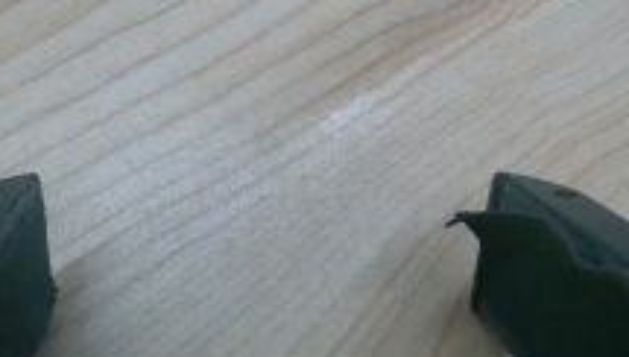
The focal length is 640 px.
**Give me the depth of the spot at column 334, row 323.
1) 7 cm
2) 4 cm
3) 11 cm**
3

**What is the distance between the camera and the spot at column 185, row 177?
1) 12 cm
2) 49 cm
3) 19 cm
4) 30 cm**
1

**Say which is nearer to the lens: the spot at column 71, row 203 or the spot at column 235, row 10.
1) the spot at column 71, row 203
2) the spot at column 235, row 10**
1

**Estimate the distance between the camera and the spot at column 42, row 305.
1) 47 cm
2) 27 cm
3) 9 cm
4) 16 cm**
3

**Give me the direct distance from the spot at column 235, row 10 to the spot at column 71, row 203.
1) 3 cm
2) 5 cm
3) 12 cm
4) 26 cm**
2

